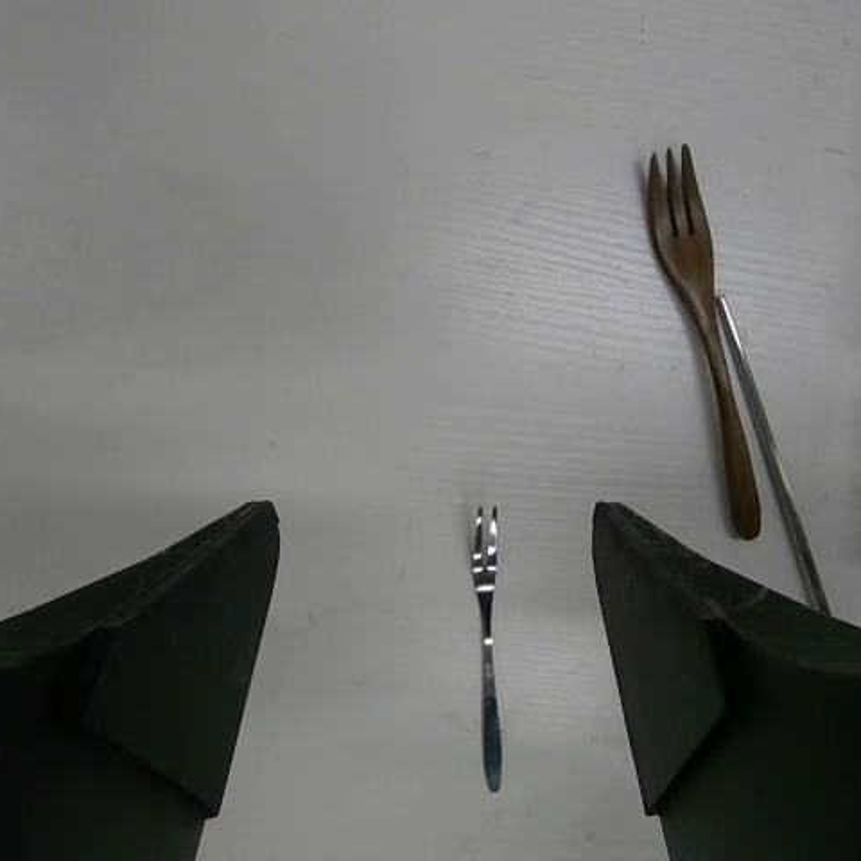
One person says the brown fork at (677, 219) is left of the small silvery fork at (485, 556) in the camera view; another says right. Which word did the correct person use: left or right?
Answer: right
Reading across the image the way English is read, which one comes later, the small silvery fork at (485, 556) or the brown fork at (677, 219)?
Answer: the brown fork
